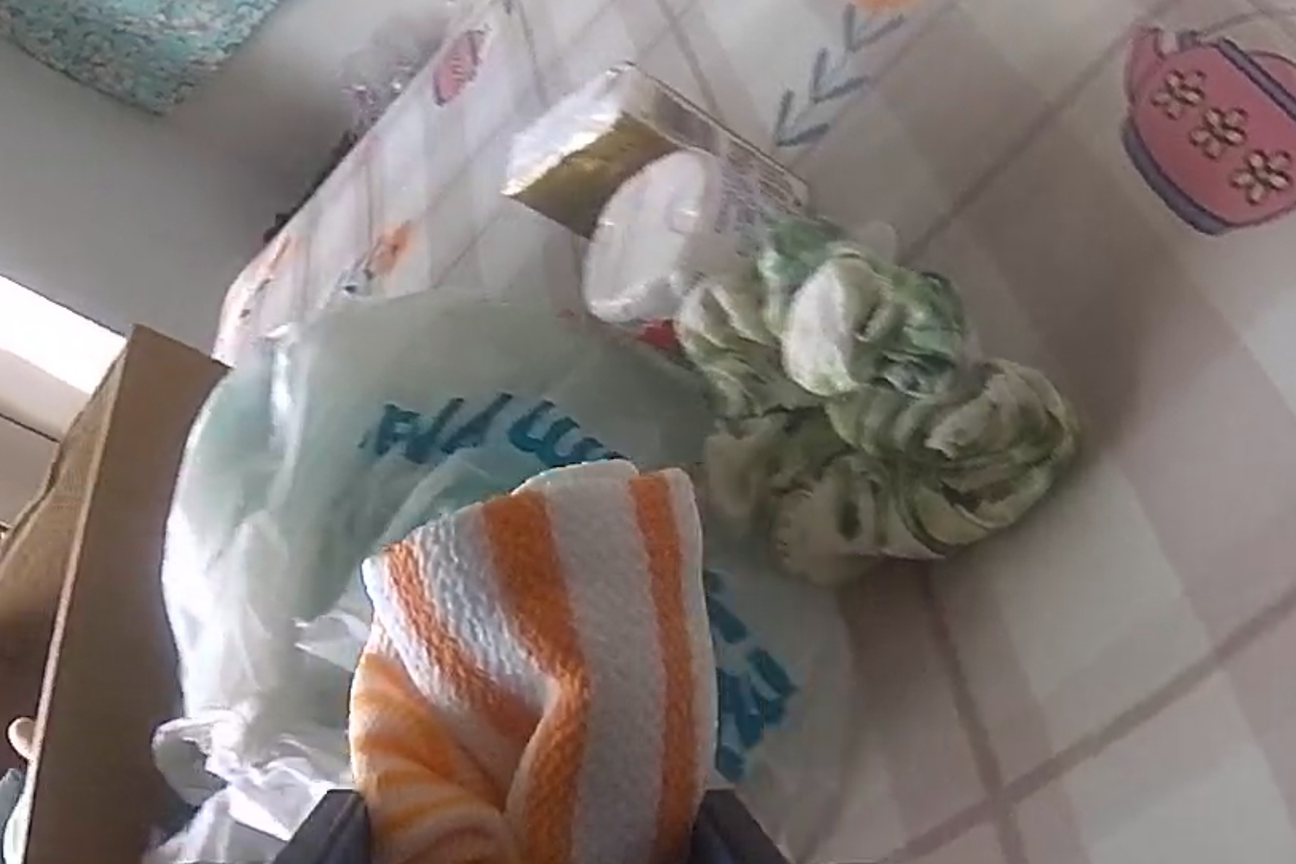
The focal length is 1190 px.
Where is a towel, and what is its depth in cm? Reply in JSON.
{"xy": [536, 687], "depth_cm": 12.4}
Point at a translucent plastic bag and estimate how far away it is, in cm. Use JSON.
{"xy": [367, 421], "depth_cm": 34.8}
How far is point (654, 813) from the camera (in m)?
0.12
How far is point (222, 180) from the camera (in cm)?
227.3
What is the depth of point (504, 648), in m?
0.13
